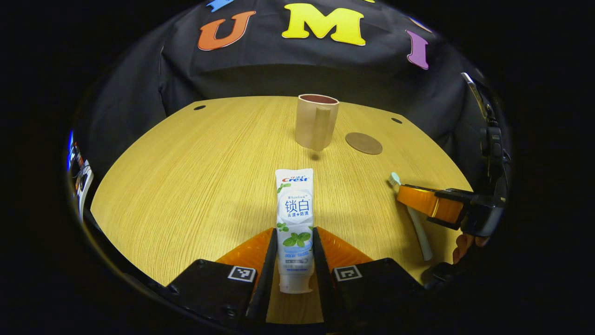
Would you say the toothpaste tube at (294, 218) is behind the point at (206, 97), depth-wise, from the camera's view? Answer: No.
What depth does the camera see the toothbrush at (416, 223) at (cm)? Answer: About 14.4 centimetres.
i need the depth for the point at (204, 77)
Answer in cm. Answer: About 43.0 centimetres.
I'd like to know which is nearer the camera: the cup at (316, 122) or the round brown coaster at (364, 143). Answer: The cup.
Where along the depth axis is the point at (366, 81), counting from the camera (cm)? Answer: About 46.9 centimetres.
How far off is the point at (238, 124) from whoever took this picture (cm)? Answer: About 32.7 centimetres.
